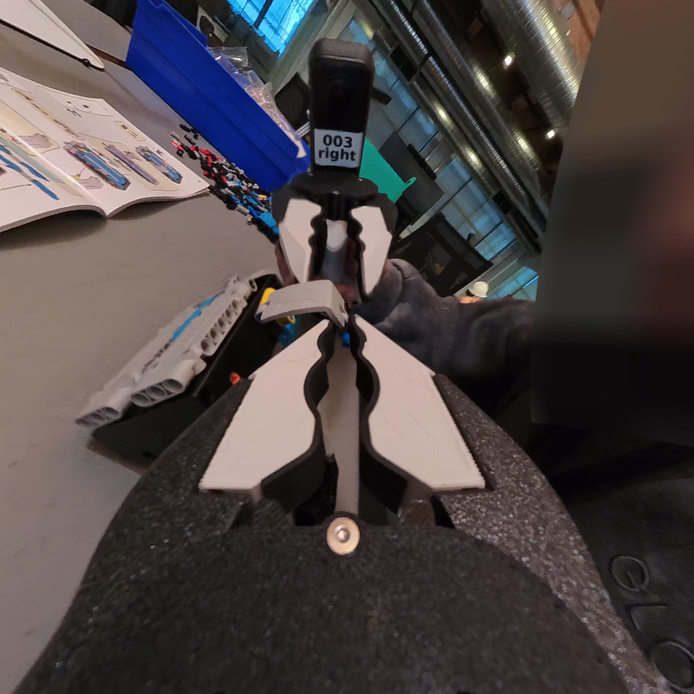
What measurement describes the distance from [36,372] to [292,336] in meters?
0.111

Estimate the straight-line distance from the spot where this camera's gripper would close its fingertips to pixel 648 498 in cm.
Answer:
26.4

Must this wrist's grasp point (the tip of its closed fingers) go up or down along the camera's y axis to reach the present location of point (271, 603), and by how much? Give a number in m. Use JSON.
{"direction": "down", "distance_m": 0.053}

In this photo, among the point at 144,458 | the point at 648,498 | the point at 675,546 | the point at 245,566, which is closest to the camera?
the point at 245,566

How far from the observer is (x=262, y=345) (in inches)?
5.58

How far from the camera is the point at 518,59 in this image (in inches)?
115.78

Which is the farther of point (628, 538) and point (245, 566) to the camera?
point (628, 538)

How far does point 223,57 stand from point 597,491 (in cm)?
81.1

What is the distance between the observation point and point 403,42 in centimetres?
474.0

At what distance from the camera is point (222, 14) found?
435.7 cm

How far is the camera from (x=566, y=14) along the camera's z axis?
2.781 m

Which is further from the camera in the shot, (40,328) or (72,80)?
(72,80)

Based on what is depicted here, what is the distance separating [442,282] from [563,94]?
3060 mm

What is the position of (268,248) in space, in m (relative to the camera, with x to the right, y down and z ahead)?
(-0.107, -0.133, 0.394)

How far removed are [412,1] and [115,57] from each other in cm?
565.4

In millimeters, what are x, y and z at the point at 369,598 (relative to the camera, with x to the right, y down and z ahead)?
(3, 38, 44)

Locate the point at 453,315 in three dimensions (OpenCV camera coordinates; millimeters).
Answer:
(157, -46, 427)

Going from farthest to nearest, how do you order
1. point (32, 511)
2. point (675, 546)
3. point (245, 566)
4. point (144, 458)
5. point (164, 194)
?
1. point (164, 194)
2. point (675, 546)
3. point (144, 458)
4. point (32, 511)
5. point (245, 566)

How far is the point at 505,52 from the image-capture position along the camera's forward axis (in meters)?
3.658

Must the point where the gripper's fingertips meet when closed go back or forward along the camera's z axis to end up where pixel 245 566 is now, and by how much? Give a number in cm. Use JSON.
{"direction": "back", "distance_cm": 10.5}

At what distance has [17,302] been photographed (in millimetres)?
137

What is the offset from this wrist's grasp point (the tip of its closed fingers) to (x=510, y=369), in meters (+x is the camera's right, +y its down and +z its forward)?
(0.212, 0.044, 0.225)

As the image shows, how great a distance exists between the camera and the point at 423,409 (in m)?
0.083

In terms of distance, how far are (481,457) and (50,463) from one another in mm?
151

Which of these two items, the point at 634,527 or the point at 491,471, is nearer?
the point at 491,471

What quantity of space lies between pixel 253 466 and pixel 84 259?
195 millimetres

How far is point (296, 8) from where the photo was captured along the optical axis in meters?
4.895
